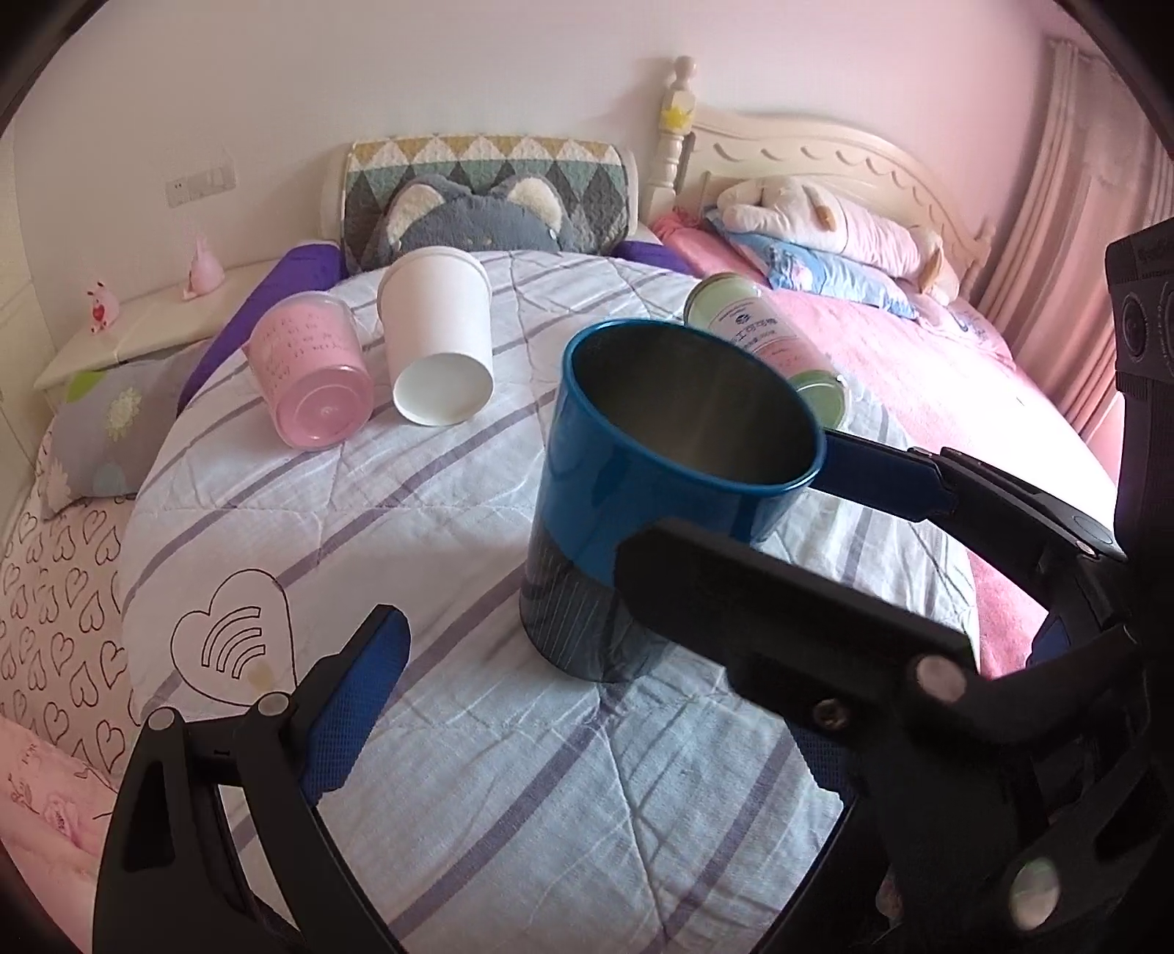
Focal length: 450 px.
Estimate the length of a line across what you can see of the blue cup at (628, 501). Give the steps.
True size ≈ 5.4 cm
Edge pixels: (540, 485), (773, 527)
Apparent size = √((773 - 540)² + (527 - 485)²) = 237 px
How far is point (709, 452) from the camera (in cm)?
12.7
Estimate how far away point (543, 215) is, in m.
0.817
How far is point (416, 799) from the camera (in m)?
0.112
